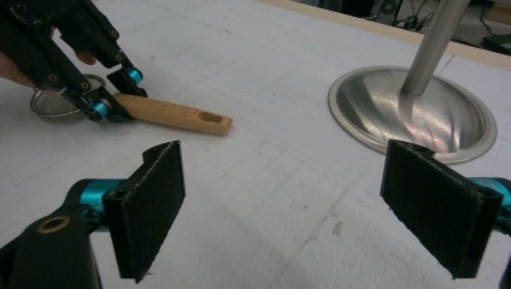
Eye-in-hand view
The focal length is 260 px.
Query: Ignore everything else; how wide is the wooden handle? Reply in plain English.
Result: To fit around the wooden handle, the fingers should spread 2.1 centimeters.
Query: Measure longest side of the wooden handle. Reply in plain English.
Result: End to end, the wooden handle spans about 10.5 centimeters.
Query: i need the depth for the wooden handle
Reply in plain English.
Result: The depth of the wooden handle is 23.7 centimeters.
